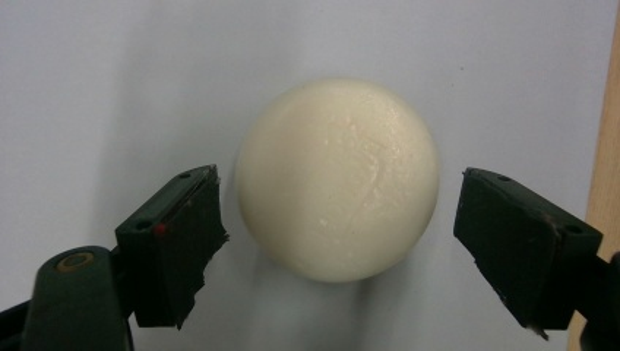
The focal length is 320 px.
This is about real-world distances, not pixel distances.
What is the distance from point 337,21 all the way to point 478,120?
73mm

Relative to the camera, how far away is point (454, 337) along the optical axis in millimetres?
131

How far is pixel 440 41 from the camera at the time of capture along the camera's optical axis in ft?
0.434

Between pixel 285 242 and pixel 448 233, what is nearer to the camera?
pixel 285 242

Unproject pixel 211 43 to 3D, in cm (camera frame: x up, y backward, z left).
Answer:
(5.7, -13.6, 4.3)

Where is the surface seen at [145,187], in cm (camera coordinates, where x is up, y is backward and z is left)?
(-0.5, -13.6, 7.1)

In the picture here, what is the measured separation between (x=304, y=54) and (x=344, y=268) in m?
0.089

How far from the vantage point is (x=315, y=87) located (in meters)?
0.097

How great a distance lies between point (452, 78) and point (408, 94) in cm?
1.9

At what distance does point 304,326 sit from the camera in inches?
5.24

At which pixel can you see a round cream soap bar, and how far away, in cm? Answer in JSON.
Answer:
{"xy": [338, 179], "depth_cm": 9.4}

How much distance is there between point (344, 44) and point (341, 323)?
0.385 ft

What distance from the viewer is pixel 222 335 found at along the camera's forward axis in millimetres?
134

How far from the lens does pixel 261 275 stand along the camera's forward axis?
0.439 ft

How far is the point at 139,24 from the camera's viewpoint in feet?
0.451

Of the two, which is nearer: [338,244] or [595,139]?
[338,244]

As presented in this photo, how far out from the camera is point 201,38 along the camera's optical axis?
0.447ft
